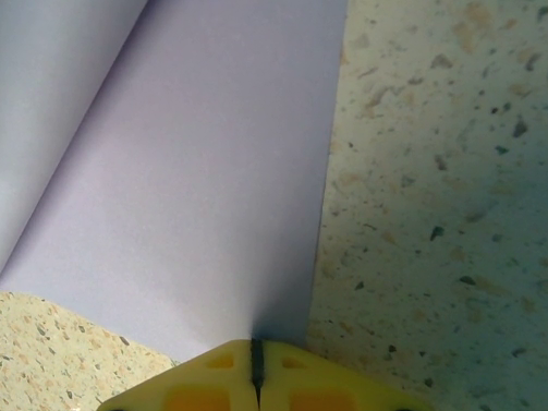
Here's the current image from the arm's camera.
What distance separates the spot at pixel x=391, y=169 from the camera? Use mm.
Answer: About 67 millimeters.
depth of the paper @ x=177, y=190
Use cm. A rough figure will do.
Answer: About 9 centimeters.
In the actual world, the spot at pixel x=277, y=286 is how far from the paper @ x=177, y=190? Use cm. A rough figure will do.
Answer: About 3 centimeters.
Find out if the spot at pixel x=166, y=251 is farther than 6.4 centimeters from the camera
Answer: Yes.
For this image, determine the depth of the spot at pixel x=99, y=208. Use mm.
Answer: About 98 millimeters.
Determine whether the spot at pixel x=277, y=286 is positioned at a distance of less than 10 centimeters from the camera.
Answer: Yes.
